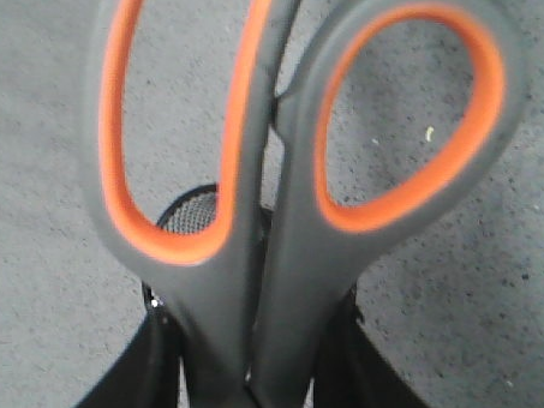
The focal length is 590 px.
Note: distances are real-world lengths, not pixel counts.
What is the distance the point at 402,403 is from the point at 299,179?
3.7 cm

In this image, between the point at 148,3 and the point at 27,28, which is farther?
the point at 27,28

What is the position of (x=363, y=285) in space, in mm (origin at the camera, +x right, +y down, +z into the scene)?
(54, 48, 357)

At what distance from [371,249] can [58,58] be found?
1.822 feet

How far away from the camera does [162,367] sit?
0.293ft

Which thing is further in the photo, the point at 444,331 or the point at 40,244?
the point at 40,244

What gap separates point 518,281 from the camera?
312 millimetres

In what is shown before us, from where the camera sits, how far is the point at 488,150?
0.099 m

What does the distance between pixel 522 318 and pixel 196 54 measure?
0.313 meters

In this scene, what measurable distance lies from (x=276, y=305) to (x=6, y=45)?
0.645 metres

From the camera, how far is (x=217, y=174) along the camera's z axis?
17.30 inches

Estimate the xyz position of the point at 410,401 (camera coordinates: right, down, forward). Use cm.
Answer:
(1.9, 2.7, 8.4)

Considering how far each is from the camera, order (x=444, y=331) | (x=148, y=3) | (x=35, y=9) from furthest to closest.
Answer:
(x=35, y=9)
(x=148, y=3)
(x=444, y=331)

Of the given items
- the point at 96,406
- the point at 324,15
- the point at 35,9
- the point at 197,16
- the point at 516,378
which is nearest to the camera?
the point at 96,406

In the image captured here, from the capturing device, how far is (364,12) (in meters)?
0.091

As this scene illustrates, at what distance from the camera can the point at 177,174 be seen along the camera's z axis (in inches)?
18.23

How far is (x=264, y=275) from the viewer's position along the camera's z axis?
0.105 metres

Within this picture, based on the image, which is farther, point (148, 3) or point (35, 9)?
point (35, 9)

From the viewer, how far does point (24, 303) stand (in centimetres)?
52.7

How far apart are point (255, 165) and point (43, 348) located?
0.462 meters

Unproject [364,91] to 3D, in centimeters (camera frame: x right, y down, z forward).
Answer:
(6.0, -7.3, 38.7)

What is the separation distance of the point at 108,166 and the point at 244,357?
0.137 feet

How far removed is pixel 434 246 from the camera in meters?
0.339
